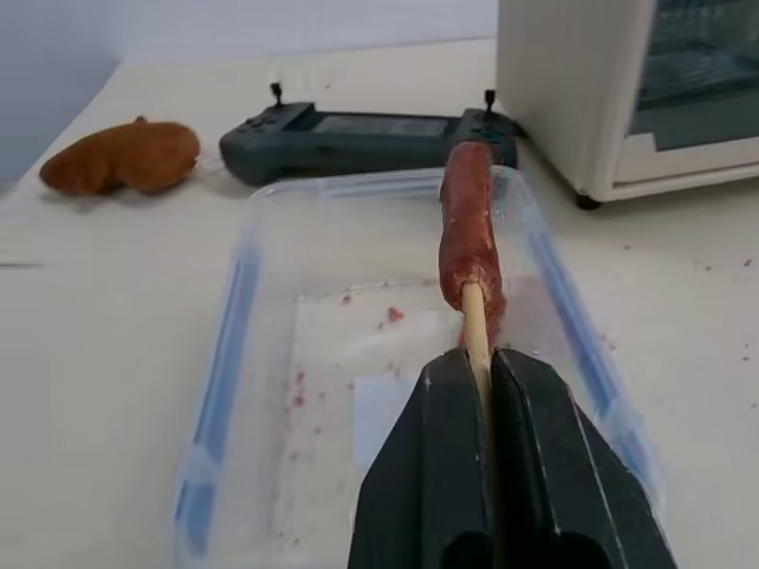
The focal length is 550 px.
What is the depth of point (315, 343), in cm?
28.8
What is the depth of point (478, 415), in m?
0.071
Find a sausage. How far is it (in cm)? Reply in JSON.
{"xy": [466, 253], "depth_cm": 13.5}
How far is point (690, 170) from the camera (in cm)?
32.4
